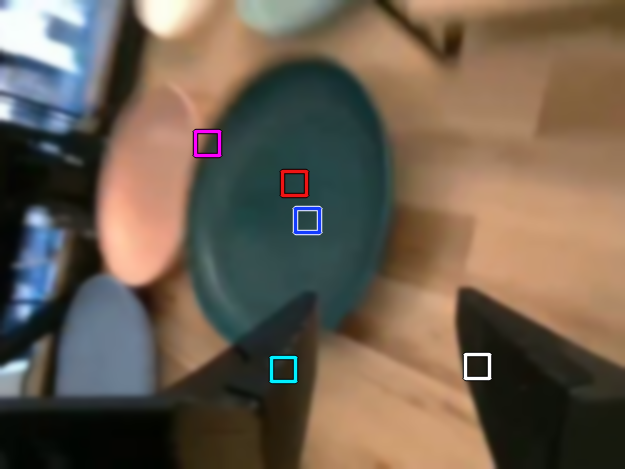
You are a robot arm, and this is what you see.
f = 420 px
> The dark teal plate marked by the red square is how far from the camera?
30.9 centimeters
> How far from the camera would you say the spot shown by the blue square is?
29.7 centimeters
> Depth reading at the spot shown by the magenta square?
34.7 centimeters
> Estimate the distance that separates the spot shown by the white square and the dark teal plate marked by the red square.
23.6 centimeters
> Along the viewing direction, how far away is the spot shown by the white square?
8.7 centimeters
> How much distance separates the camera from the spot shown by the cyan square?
6.9 centimeters
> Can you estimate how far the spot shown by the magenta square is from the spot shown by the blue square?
11.3 centimeters
